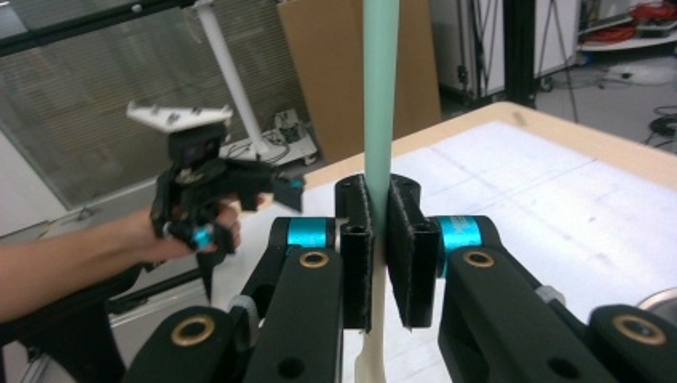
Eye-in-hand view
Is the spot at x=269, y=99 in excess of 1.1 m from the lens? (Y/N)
Y.
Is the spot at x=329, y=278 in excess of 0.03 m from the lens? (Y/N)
Y.
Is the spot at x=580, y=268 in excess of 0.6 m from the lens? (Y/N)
N.
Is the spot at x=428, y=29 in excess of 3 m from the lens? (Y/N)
N.
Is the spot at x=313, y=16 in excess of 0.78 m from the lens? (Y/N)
Y.
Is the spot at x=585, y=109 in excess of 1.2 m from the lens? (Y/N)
Y.
